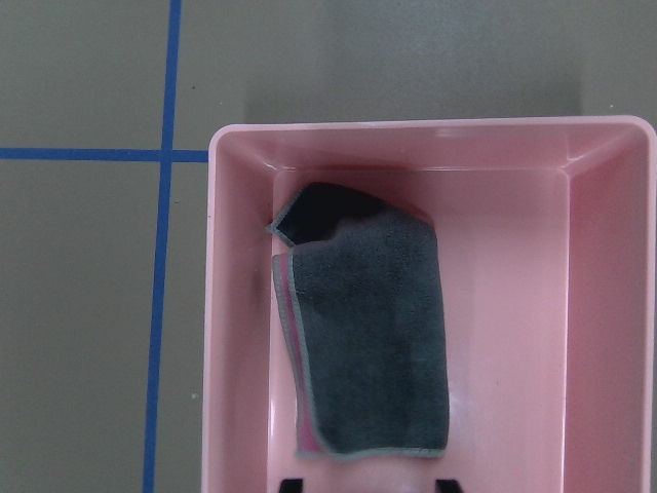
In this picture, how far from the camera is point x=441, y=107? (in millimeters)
The depth is 364 mm.

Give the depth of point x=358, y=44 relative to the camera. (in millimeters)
Its depth is about 375 mm.

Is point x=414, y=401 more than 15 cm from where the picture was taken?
Yes.

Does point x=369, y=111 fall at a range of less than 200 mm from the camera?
No.

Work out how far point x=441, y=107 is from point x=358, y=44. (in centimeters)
They're about 8.3 cm apart.

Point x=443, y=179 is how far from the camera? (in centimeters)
Looks like 36.3 cm.

